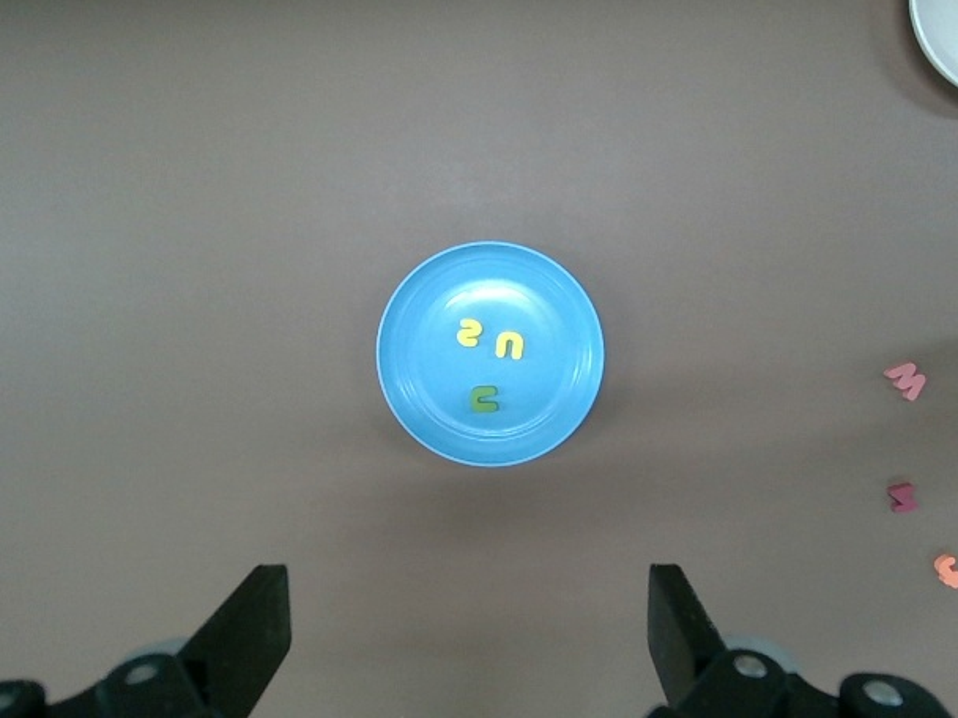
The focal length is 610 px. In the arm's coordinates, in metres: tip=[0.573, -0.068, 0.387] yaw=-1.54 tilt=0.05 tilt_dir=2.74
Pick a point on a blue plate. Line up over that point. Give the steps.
Blue plate: at (492, 351)
Spot straight below the gripper: (507, 358)
Gap right in the image ≈ -0.014 m
Gap up in the image ≈ 0.005 m
Image right, in the arm's axes = (cos(yaw), sin(yaw)) = (cos(-1.54), sin(-1.54)) = (0.031, -1.000)
Image up, in the arm's axes = (-sin(yaw), cos(yaw)) = (1.000, 0.031)
Move = gap right * image right + gap up * image up = -0.014 * (0.031, -1.000) + 0.005 * (1.000, 0.031) = (0.005, 0.014) m
Target = tip + move = (0.573, -0.068) + (0.005, 0.014) = (0.578, -0.054) m
Length of the move = sqrt(0.005^2 + 0.014^2) = 0.015 m
Lined up to begin with (within 0.02 m)? 0.015 < 0.02, so yes
